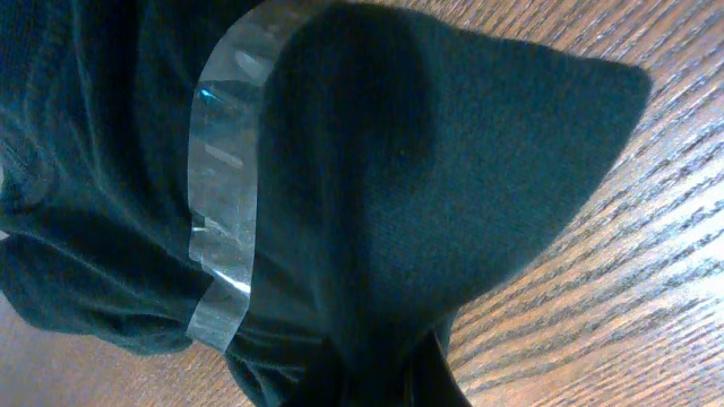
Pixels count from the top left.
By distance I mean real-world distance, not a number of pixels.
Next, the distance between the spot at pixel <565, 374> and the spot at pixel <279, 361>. Approximately 8.8 centimeters.
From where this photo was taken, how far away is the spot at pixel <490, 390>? The spot at pixel <490, 390> sits about 10.6 centimeters away.
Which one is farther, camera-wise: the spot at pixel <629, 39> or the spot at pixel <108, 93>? The spot at pixel <108, 93>.
